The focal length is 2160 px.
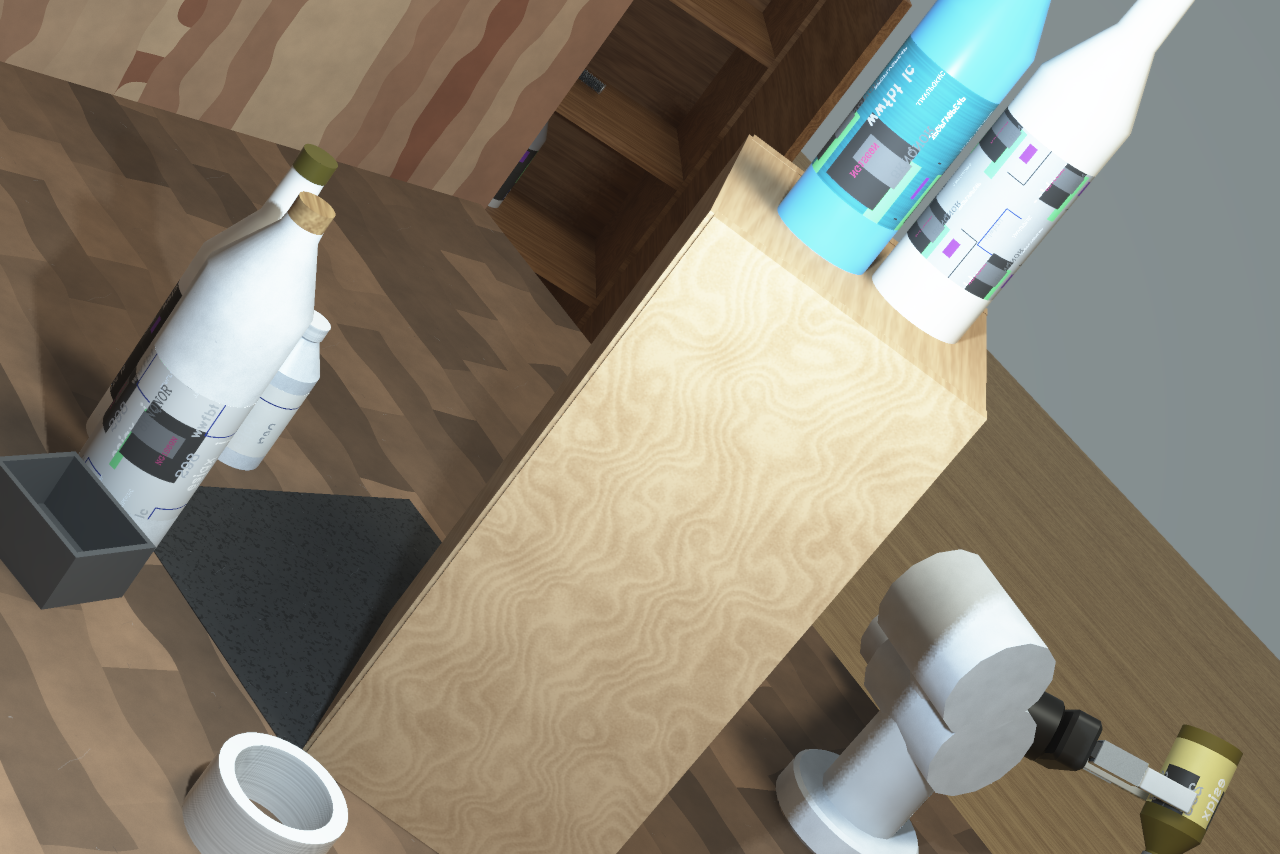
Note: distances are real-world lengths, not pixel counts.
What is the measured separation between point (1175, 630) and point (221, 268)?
174.24 inches

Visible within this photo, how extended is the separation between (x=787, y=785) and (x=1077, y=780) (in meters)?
2.575

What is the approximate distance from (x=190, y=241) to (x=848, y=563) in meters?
0.935

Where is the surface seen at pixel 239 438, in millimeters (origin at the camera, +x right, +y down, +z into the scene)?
(-338, 10, 1825)

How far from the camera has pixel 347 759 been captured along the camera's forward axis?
1.567m

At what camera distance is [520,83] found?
8.593 feet

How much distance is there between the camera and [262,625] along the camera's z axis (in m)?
1.675

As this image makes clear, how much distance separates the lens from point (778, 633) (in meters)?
1.482

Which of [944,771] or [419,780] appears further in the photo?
[944,771]

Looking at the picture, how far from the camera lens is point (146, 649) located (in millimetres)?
1561

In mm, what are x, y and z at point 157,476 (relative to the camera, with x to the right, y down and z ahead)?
(-356, 36, 1595)

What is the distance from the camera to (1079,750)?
2.164m

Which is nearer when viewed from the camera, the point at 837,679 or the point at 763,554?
the point at 763,554

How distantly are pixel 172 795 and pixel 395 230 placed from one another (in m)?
1.139

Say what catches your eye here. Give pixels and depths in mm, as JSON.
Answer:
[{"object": "bottle", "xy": [208, 367], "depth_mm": 1556}]

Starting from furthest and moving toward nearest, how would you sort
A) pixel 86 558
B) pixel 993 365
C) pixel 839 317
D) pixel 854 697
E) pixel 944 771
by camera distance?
pixel 993 365 > pixel 854 697 > pixel 944 771 > pixel 86 558 > pixel 839 317

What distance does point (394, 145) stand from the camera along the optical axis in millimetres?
2576

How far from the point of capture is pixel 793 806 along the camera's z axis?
1939 mm
